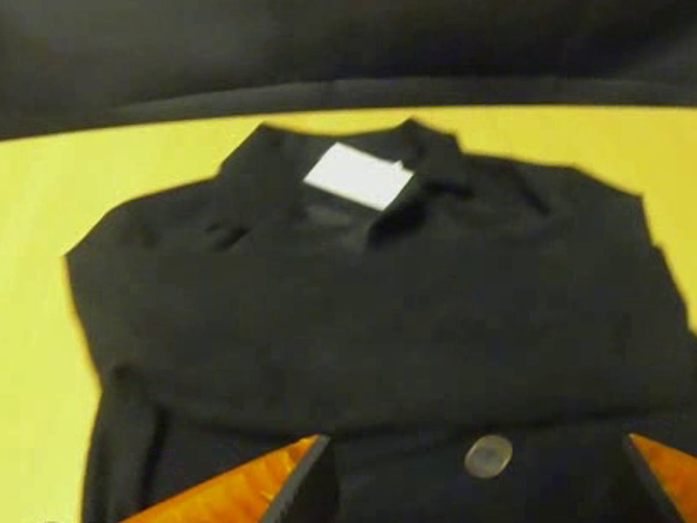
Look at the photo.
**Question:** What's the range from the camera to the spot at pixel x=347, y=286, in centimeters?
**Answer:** 31.2 centimeters.

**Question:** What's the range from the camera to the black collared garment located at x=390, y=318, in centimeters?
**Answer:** 29.1 centimeters.

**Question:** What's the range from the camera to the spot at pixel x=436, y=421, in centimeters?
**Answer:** 24.3 centimeters.

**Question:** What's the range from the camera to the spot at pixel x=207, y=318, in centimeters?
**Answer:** 29.8 centimeters.

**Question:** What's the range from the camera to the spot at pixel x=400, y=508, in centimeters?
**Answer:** 22.0 centimeters.

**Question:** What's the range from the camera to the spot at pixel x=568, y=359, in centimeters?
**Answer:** 26.1 centimeters.

